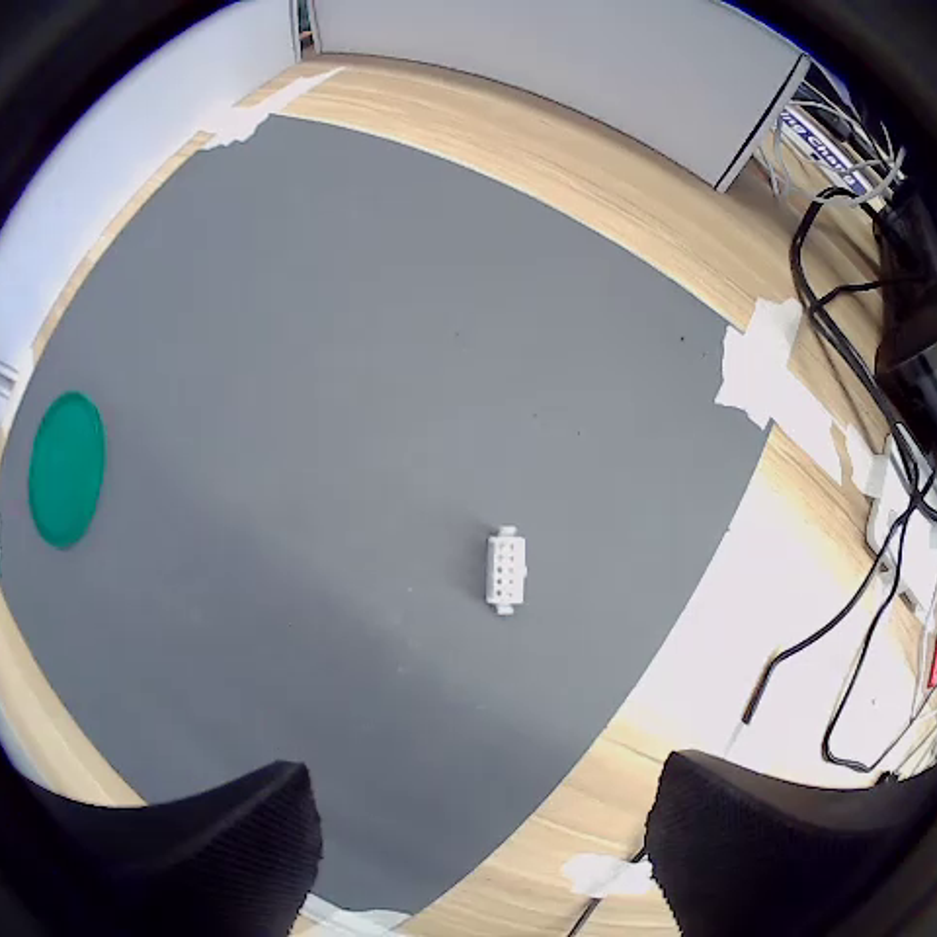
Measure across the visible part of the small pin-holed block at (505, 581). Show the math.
Real size ≈ 3.2 cm
Opposite edges: (504, 615), (508, 526)
Apparent size = √((508 - 504)² + (615 - 526)²) = 89 px
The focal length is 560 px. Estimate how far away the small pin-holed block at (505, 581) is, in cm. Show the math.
Depth = focal length · real size / apparent size = 560 · 3.2 / 89 = 20.1 cm
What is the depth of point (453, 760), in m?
0.194
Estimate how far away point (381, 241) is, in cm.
22.9
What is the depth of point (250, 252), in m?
0.227
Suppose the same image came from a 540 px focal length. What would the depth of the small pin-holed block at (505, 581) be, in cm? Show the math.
Depth = focal length · real size / apparent size = 540 · 3.2 / 89 = 19.4 cm
